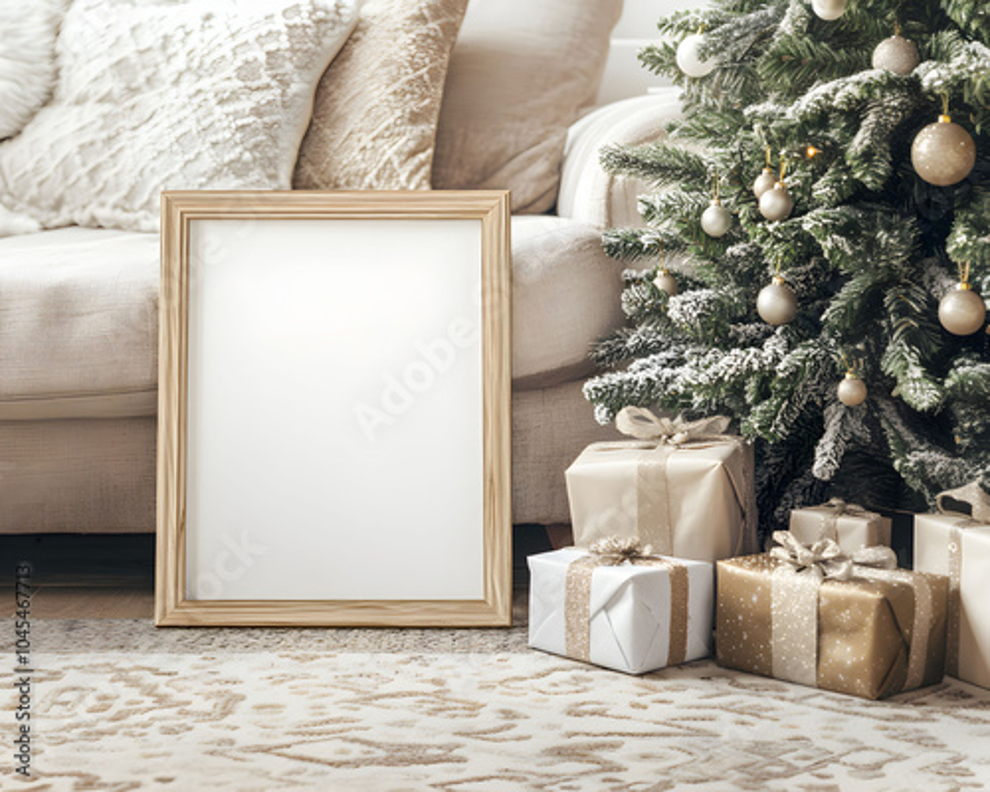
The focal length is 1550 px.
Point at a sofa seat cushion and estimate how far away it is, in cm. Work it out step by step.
Pixel: (559, 299)
Endpoints: (553, 385), (567, 220)
Size in pixels = √((567 - 553)² + (385 - 220)²) = 166 px
Real size ≈ 22.3 cm
Depth = focal length · real size / size in pixels = 1550 · 22.3 / 166 = 208.2 cm
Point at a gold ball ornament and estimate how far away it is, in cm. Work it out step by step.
Pixel: (943, 153)
Endpoints: (939, 185), (947, 115)
Size in pixels = √((947 - 939)² + (185 - 115)²) = 70 px
Real size ≈ 7.4 cm
Depth = focal length · real size / size in pixels = 1550 · 7.4 / 70 = 163.9 cm
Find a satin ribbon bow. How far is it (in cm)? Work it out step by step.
Pixel: (830, 557)
Endpoints: (771, 551), (895, 565)
Size in pixels = √((895 - 771)² + (565 - 551)²) = 125 px
Real size ≈ 13.5 cm
Depth = focal length · real size / size in pixels = 1550 · 13.5 / 125 = 167.4 cm
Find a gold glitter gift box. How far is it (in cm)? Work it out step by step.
Pixel: (832, 618)
Endpoints: (717, 600), (943, 636)
Size in pixels = √((943 - 717)² + (636 - 600)²) = 229 px
Real size ≈ 24.3 cm
Depth = focal length · real size / size in pixels = 1550 · 24.3 / 229 = 164.5 cm
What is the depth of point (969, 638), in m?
1.671
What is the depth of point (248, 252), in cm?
197.9
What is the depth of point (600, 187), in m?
2.169
